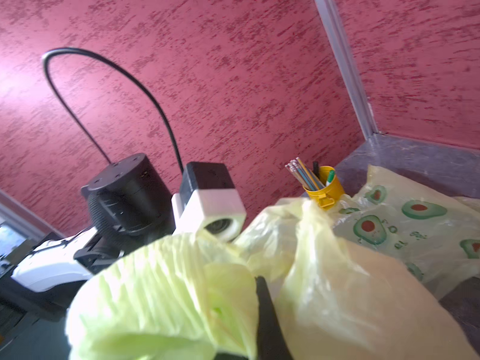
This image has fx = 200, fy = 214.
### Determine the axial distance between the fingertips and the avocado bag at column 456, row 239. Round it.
20 centimetres

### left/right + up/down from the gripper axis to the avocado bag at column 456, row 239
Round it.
35 centimetres right, then 16 centimetres down

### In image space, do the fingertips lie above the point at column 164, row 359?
yes

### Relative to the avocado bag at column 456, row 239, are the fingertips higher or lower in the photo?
lower

